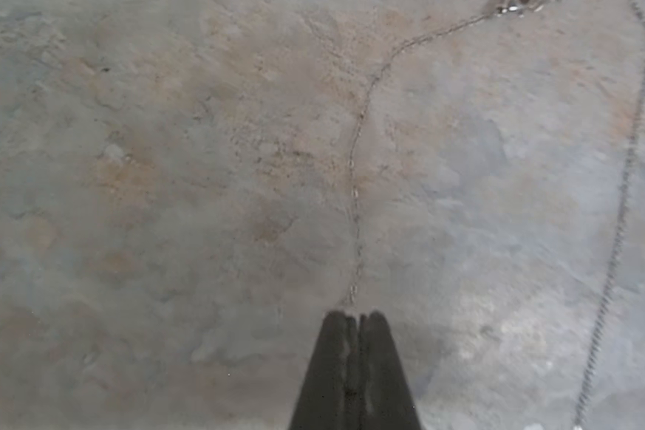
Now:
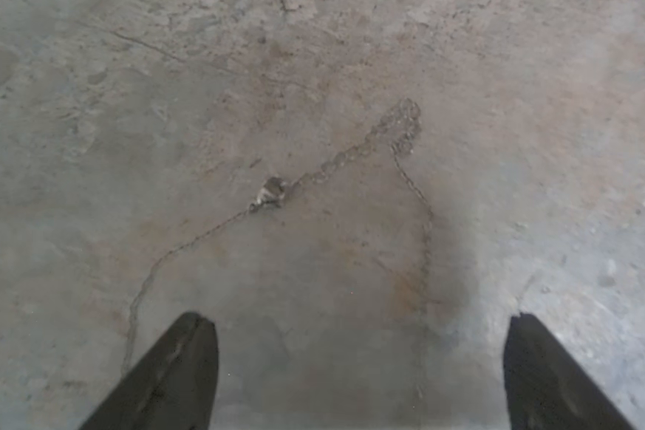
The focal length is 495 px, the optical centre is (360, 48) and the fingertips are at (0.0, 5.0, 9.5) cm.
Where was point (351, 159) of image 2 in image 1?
out of view
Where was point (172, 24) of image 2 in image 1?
out of view
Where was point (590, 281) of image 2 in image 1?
out of view
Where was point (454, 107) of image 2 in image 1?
out of view
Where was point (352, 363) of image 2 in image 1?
[563, 178]
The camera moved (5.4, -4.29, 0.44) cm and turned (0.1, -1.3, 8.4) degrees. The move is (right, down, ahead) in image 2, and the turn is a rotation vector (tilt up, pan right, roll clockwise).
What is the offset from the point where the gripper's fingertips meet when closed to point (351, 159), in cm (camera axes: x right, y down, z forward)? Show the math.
In image 1: out of view, so can't triangulate
Depth by eye ~ 10.7 cm
Right of the camera ~ -0.2 cm
Down from the camera ~ 2.2 cm
From the fingertips = (right, down, depth) - fingertips = (-0.2, 2.2, 10.7) - (0.0, 5.0, 9.5) = (-0.2, -2.8, 1.2) cm
Between the fingers? no
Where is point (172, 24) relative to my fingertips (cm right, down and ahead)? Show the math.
In image 1: out of view, so can't triangulate
Depth by eye ~ 10.6 cm
Right of the camera = (x - centre x) * depth / focal length = (172 - 360) * 10.6 / 495 = -4.0 cm
Down from the camera = (y - centre y) * depth / focal length = (24 - 48) * 10.6 / 495 = -0.5 cm
From the fingertips = (right, down, depth) - fingertips = (-4.0, -0.5, 10.6) - (0.0, 5.0, 9.5) = (-4.0, -5.5, 1.1) cm
Between the fingers? no
